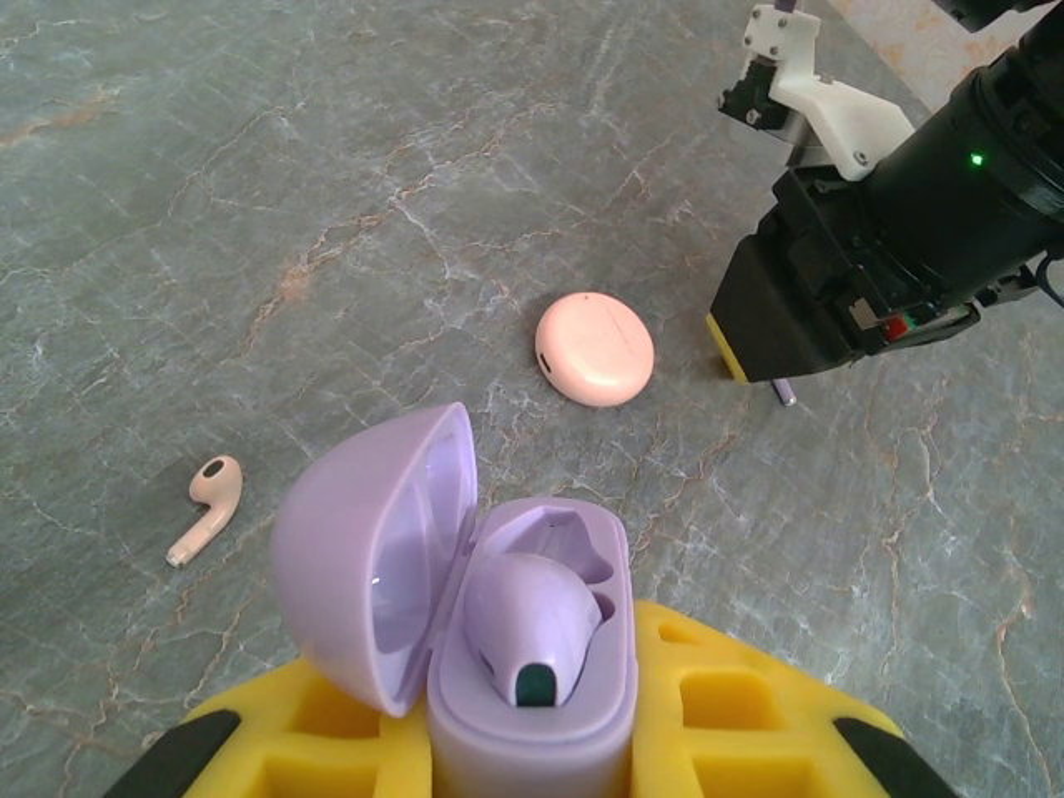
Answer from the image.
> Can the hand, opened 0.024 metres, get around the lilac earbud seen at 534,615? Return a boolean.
true
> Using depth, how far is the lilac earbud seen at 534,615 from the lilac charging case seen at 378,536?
approx 0.016 metres
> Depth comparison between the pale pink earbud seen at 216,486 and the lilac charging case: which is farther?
The pale pink earbud is farther.
